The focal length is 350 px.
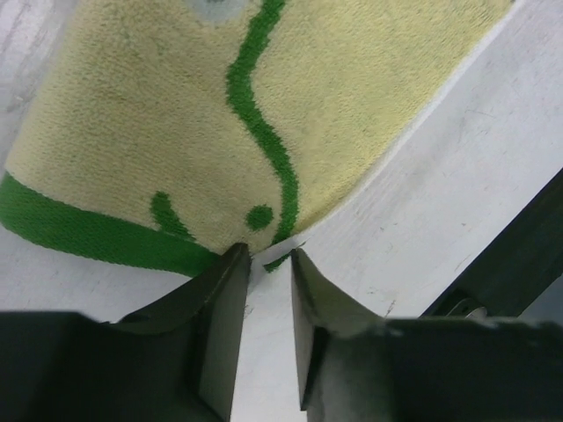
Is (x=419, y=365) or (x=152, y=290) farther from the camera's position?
(x=152, y=290)

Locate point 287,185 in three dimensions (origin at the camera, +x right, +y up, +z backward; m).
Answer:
(0.003, 0.012, -0.142)

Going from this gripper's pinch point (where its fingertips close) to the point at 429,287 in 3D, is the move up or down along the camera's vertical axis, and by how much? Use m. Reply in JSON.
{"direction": "down", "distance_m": 0.032}

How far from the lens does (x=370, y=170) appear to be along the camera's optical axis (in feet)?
0.517

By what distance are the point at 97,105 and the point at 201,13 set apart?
0.131ft

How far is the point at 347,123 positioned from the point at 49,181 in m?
0.106

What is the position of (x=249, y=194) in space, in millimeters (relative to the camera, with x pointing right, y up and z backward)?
(-12, 8, -137)

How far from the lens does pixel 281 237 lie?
0.512 feet

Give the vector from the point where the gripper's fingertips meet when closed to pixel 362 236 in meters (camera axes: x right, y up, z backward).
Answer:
(0.049, 0.006, -0.033)

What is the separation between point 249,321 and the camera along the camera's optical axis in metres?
0.181

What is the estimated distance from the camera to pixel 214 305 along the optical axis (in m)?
0.084

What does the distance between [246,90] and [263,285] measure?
3.75 inches

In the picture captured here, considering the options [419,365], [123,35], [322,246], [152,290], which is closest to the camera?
[419,365]

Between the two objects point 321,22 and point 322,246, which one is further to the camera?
point 322,246

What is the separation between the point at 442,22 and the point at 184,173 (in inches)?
4.50

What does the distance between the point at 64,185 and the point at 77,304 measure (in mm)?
56

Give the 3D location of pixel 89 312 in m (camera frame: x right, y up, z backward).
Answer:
(-0.078, -0.040, -0.140)

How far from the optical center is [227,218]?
139mm

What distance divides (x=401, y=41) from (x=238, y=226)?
0.095 meters

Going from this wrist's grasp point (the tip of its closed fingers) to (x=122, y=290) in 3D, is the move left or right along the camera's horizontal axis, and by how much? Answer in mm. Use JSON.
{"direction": "left", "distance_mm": 59}

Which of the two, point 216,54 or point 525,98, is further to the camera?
point 525,98

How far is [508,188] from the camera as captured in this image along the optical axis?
21.3 centimetres

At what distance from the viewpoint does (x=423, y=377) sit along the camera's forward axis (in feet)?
0.097

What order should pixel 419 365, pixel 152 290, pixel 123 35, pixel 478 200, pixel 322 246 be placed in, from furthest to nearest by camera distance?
pixel 478 200
pixel 322 246
pixel 152 290
pixel 123 35
pixel 419 365

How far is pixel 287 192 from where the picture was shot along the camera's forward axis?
0.143 metres

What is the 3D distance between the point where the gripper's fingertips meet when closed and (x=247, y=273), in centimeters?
1.4

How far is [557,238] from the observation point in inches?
10.77
